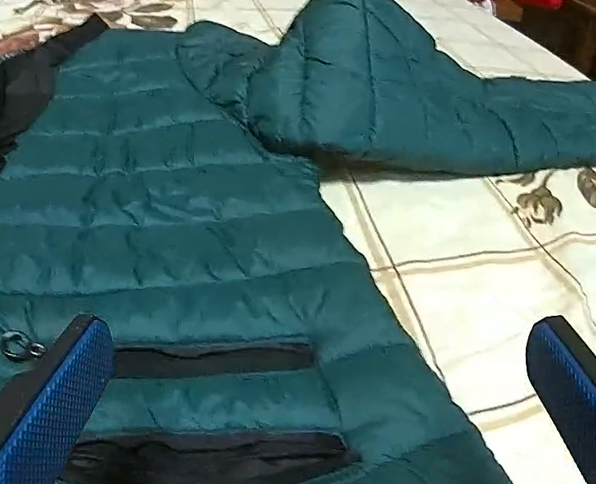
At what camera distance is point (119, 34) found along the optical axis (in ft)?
1.382

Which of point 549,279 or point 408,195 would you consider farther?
point 408,195

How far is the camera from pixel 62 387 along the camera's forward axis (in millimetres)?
85

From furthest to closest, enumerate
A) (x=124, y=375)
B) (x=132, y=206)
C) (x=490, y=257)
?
(x=490, y=257) → (x=132, y=206) → (x=124, y=375)

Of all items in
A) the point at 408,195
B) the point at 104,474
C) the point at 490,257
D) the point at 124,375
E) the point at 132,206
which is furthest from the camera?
the point at 408,195

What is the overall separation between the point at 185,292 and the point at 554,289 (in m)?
0.209

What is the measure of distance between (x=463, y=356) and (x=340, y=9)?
0.260 metres

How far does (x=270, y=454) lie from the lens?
161 millimetres

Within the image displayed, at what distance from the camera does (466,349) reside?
0.762ft

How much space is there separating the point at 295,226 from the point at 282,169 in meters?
0.053

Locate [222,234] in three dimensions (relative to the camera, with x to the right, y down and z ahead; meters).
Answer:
(-0.038, -0.004, 0.245)

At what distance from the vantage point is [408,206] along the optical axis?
314 mm

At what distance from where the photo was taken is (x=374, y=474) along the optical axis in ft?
0.514

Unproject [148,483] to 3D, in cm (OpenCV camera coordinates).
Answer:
(-4.9, 8.2, 14.5)

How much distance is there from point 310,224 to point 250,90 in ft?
0.401

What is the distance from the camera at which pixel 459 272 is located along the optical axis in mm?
272

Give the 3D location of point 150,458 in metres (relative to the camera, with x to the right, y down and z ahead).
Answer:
(-0.050, 0.075, 0.153)

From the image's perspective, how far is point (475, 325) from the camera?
244 mm

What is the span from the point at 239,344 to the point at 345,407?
0.049 meters

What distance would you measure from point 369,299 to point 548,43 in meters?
1.191

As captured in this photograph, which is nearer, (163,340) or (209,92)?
(163,340)

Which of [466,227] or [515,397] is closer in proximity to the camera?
[515,397]

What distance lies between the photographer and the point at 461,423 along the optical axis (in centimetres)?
17.3
